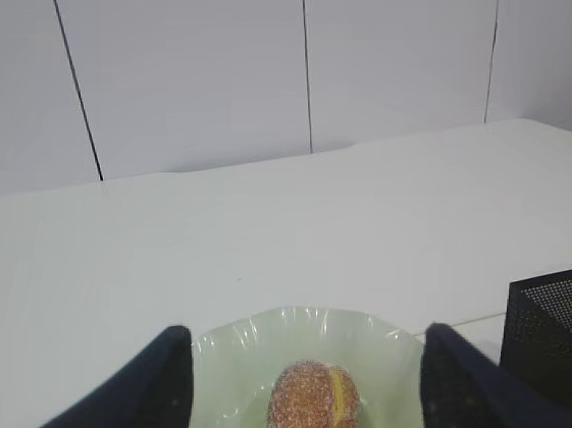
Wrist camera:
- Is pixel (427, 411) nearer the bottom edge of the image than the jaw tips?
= yes
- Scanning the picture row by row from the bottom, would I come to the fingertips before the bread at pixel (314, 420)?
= no
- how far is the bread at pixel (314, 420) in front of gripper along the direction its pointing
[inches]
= 5.9
